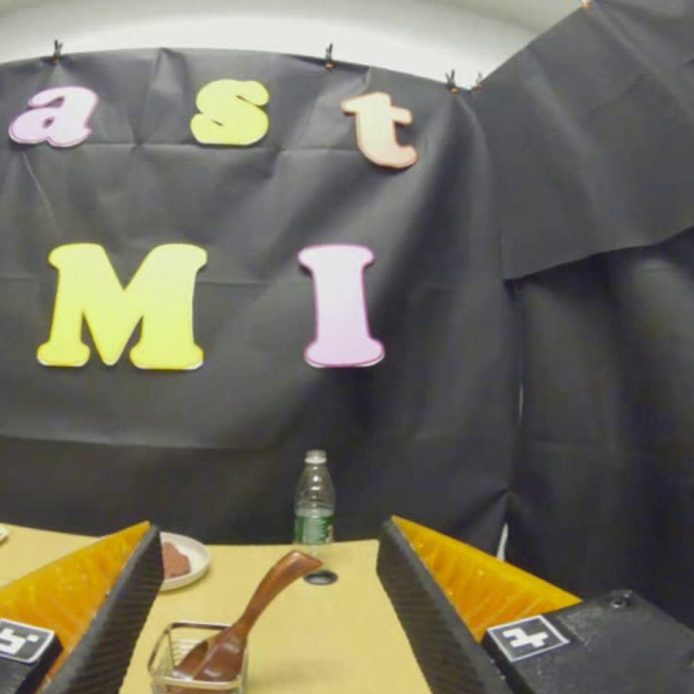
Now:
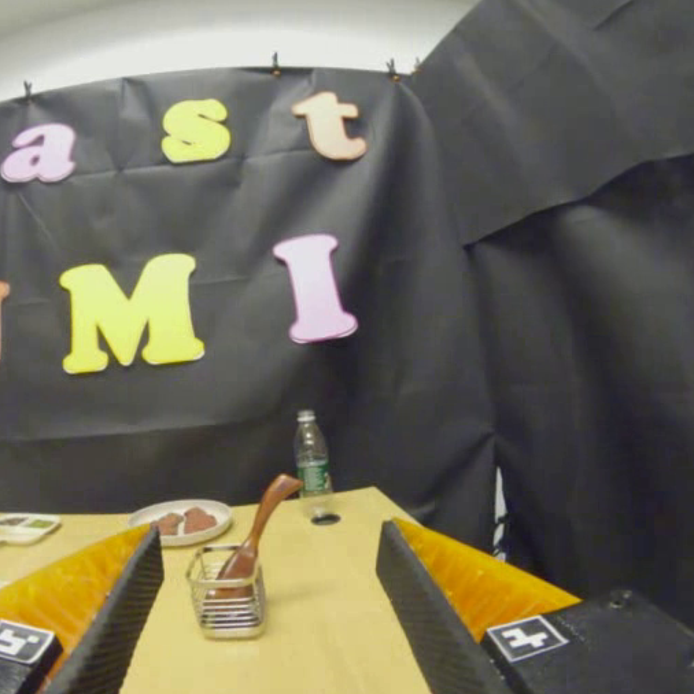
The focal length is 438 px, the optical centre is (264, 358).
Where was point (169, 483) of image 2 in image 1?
[141, 508]
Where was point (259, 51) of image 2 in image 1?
[314, 41]
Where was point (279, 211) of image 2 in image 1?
[310, 214]
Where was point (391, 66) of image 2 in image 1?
[451, 78]
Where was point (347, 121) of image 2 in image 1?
[399, 126]
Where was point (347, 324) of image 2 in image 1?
[373, 352]
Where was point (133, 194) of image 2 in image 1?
[150, 171]
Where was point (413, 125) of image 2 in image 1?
[468, 143]
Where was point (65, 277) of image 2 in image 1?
[56, 254]
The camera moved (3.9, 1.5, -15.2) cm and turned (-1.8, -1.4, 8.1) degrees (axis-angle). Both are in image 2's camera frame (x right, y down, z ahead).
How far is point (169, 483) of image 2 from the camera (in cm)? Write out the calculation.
Match in image 1: (141, 508)
Lens distortion: too large to triangulate
Depth by eye ≈ 103.3 cm
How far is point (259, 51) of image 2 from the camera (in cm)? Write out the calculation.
Match in image 1: (314, 41)
Lens distortion: too large to triangulate
Depth by eye ≈ 116.4 cm
